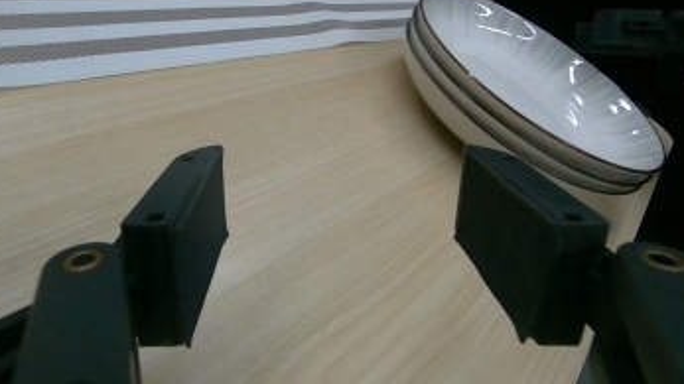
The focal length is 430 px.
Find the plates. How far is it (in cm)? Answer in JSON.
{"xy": [545, 77], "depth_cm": 32.8}
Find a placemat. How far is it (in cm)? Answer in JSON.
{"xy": [136, 0], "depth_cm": 23.5}
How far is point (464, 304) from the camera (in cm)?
18.0
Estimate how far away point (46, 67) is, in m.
0.18
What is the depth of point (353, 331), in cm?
15.2
